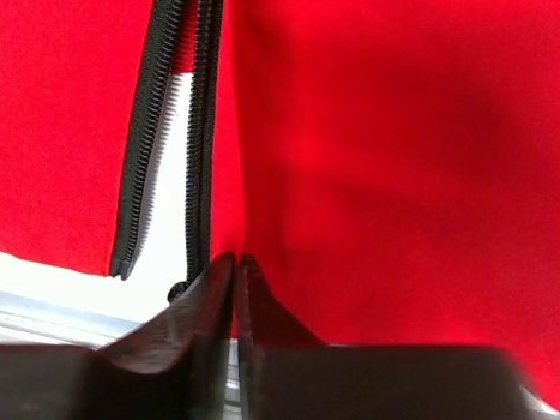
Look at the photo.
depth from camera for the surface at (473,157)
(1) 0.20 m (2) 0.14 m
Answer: (2) 0.14 m
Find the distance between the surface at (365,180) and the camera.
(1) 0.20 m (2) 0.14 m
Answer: (2) 0.14 m
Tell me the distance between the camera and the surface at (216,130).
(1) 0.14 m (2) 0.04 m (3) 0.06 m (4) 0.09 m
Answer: (1) 0.14 m
